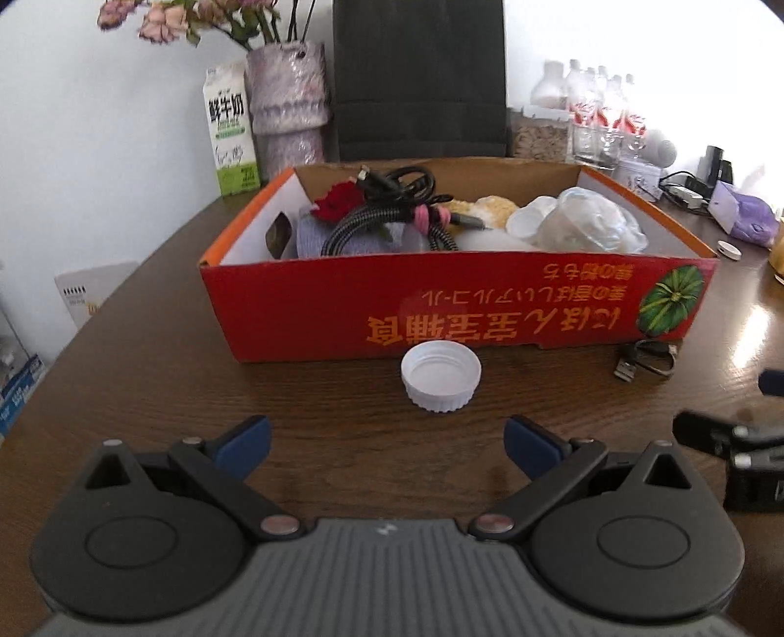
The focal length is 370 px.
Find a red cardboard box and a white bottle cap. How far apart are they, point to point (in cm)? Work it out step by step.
Red cardboard box: at (455, 314), depth ≈ 19.5 cm
White bottle cap: at (440, 375), depth ≈ 18.8 cm
Offset across the image ≈ 3.3 cm
Depth offset = 19.5 - 18.8 = 0.7 cm
Distance = √(offset across the image² + depth offset²) = √(3.3² + 0.7²) = 3.4 cm
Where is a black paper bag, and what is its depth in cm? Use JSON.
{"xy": [419, 79], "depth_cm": 44.7}
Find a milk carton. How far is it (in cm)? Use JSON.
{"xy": [231, 141], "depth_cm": 51.6}
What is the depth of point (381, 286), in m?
0.183
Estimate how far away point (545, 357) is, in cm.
21.2
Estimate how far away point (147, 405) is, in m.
0.197
